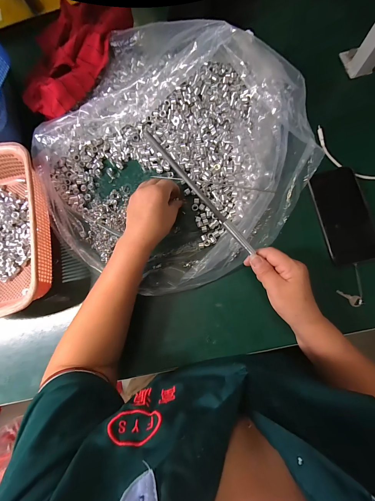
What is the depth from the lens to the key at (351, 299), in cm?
37.3
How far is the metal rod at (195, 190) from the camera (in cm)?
31.6
